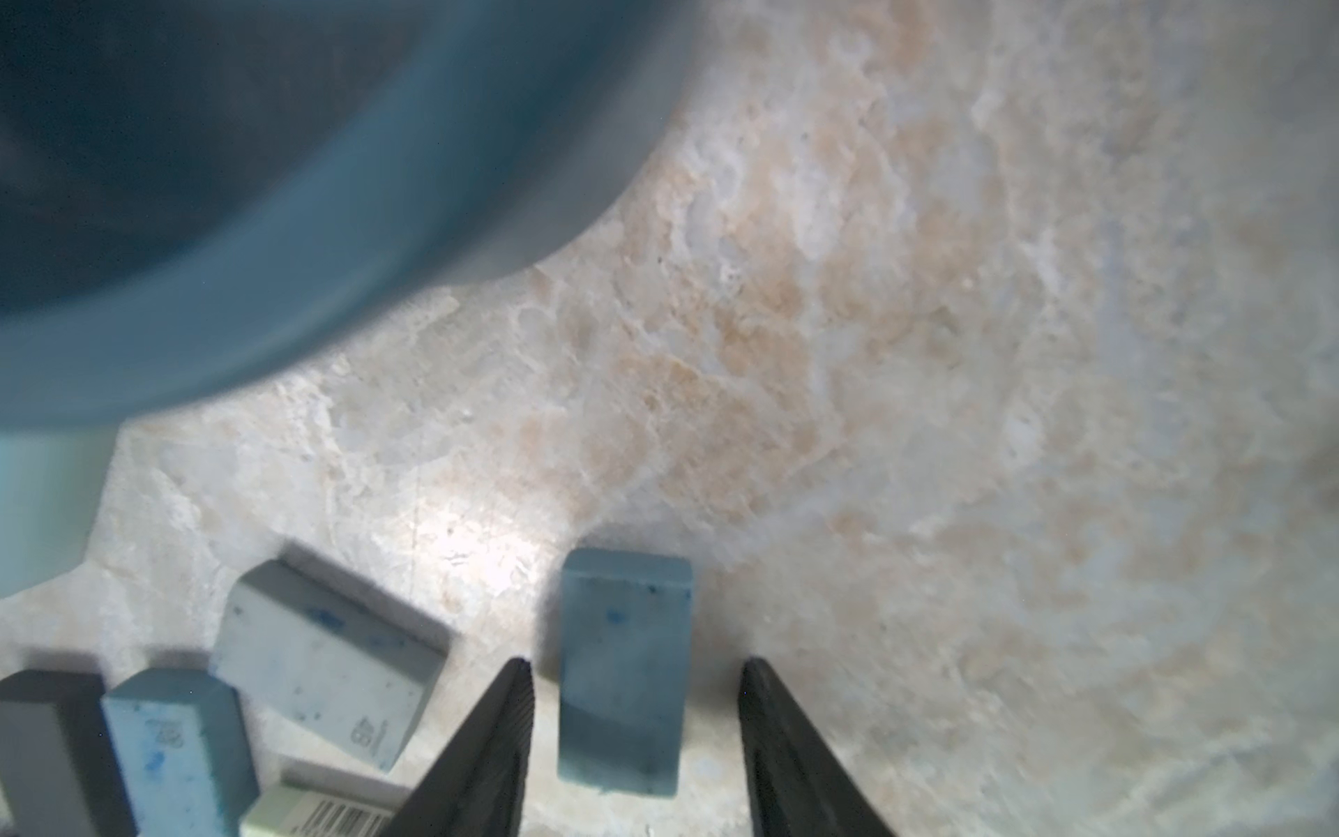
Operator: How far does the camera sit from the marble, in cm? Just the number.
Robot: 8.3
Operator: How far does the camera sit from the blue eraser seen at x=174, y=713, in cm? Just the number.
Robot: 10.4
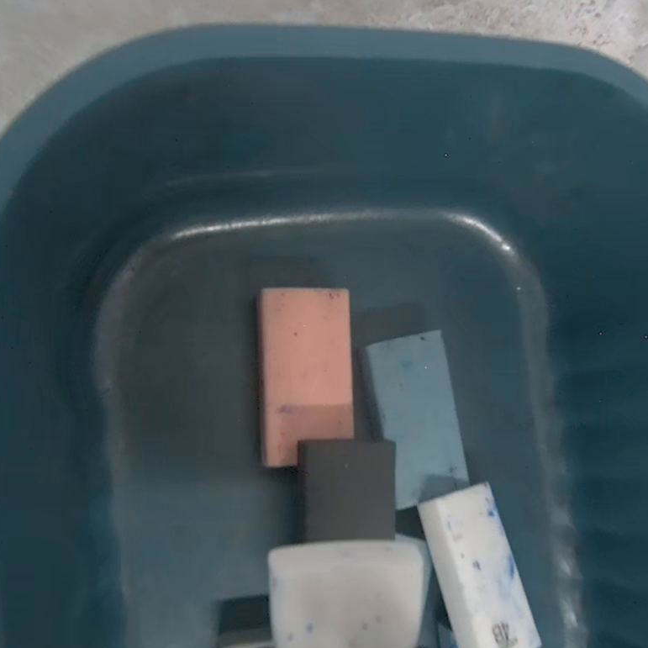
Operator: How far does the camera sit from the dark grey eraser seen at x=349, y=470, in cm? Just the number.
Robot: 14.3
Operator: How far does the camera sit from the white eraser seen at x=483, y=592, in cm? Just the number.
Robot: 15.3
